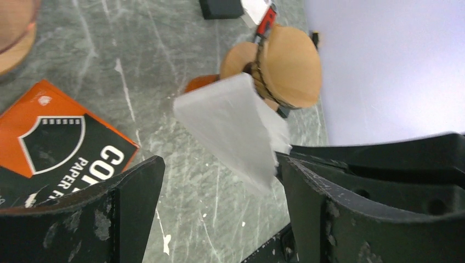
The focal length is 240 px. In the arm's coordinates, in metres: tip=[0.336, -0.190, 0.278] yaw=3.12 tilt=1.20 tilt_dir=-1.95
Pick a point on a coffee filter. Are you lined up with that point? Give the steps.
Coffee filter: at (230, 132)
Where the gripper would land if lowered vertically: (107, 166)
Offset right in the picture ≈ 0.011 m
Offset up in the picture ≈ 0.020 m
Picture right, in the arm's axes = (cos(yaw), sin(yaw)) = (cos(3.12), sin(3.12)) = (-1.000, 0.022)
Picture up, in the arm's axes = (-sin(yaw), cos(yaw)) = (-0.022, -1.000)
Move = offset right * picture right + offset up * picture up = 0.011 * (-1.000, 0.022) + 0.020 * (-0.022, -1.000) = (-0.011, -0.020) m
Goal = tip + move = (0.336, -0.190) + (-0.011, -0.020) = (0.325, -0.210) m
Distance to move = sqrt((-0.011)^2 + (-0.020)^2) = 0.023 m
Lined up (within 0.02 m)? 0.023 >= 0.02, so no
